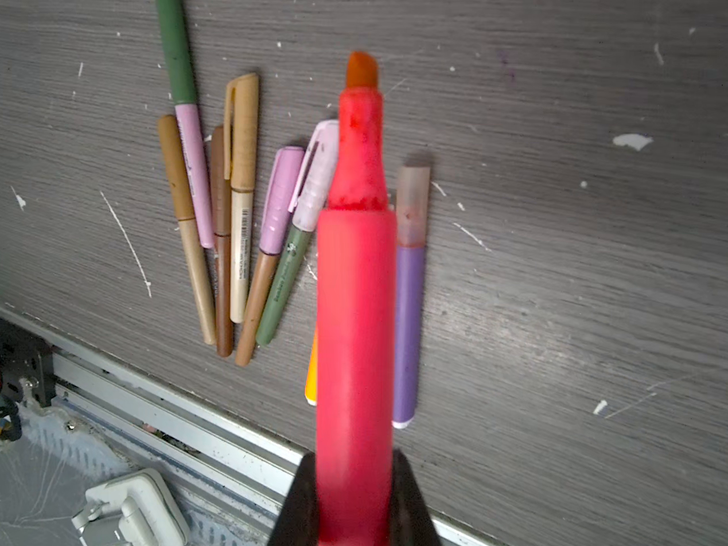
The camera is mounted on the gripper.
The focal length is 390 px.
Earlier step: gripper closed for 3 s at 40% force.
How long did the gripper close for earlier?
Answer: The gripper closed for 3 s.
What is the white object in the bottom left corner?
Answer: It is a white plastic piece that looks like a plug or adapter.
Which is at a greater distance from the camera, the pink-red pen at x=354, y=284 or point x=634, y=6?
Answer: Point x=634, y=6 is the more distant one.
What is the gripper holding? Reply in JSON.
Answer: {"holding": "pink-red marker without its cap"}
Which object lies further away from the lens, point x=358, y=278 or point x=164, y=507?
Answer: Point x=164, y=507 is farther.
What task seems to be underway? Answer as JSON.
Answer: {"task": "handling markers and their caps on a table"}
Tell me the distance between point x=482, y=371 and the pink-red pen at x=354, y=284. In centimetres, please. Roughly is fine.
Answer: The distance is about 16 cm.
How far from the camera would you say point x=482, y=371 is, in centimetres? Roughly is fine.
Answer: It's about 20 cm away.
